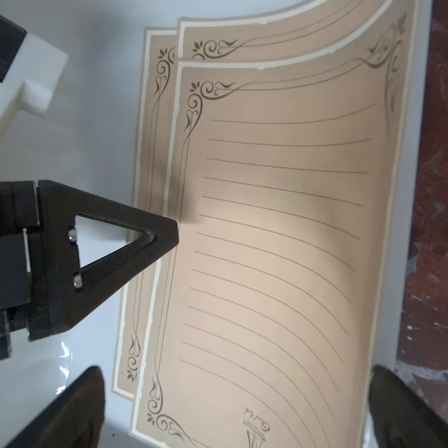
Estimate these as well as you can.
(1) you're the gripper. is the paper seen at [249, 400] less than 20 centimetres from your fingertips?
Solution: yes
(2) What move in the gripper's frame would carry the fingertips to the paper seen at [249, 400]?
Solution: right by 0.8 centimetres, down by 10.1 centimetres, forward by 5.9 centimetres
